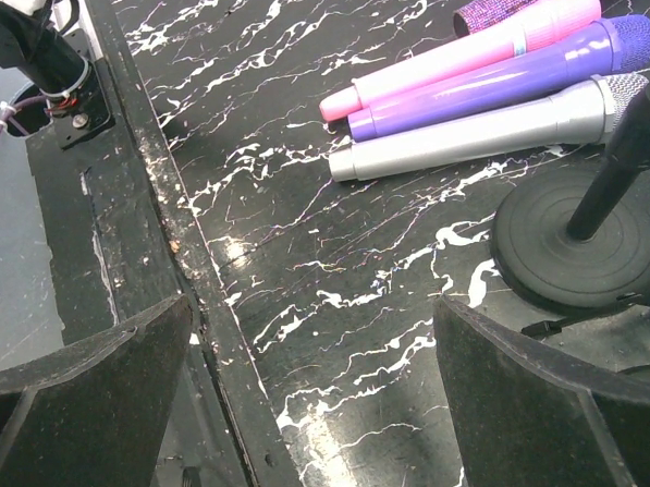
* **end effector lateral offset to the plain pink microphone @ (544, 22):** 0.19 meters to the right
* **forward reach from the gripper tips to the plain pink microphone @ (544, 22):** 0.28 meters
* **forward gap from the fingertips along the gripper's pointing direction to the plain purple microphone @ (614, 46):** 0.23 meters
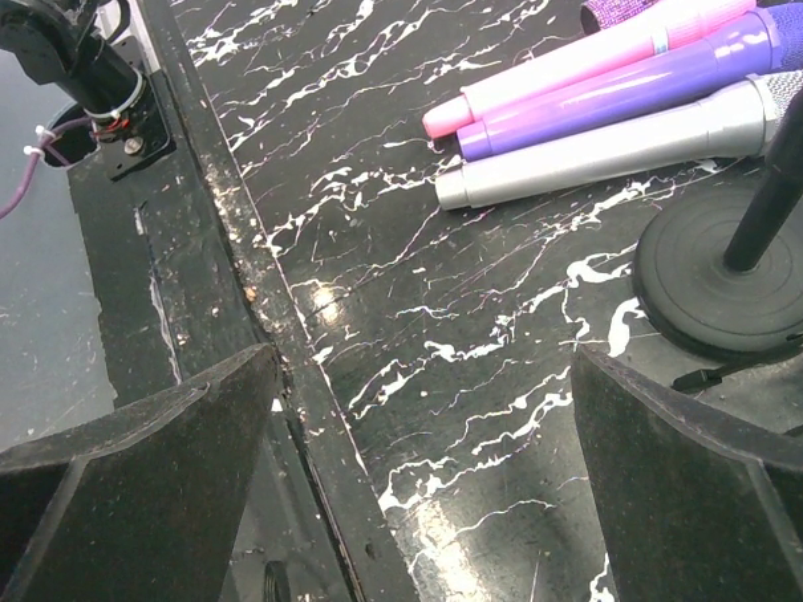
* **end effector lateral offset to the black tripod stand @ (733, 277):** 0.17 meters to the right
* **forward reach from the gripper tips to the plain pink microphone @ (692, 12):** 0.28 meters
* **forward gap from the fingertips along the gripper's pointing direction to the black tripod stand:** 0.11 meters
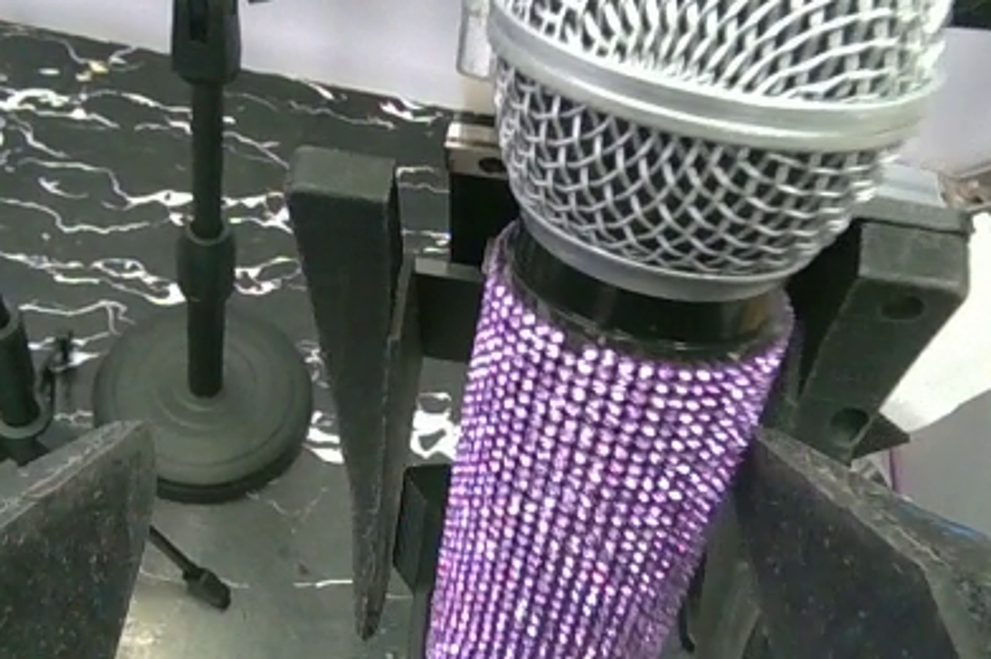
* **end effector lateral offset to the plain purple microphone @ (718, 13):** 0.03 meters to the right
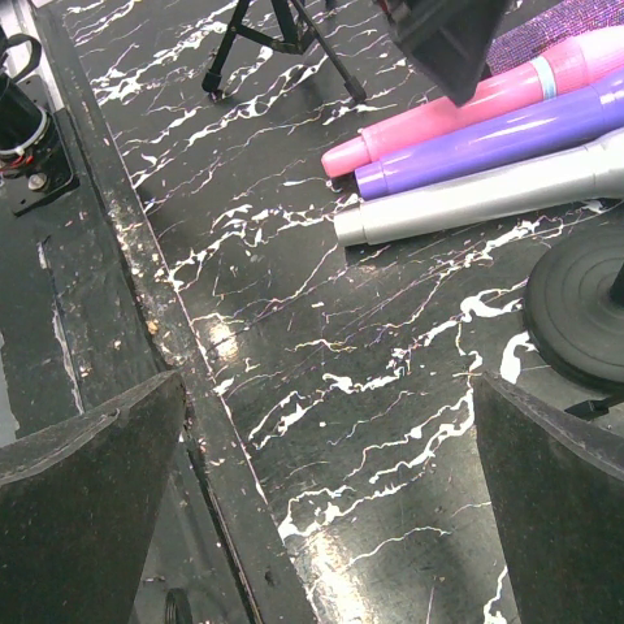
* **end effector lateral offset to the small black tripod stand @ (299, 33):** 0.03 meters to the left
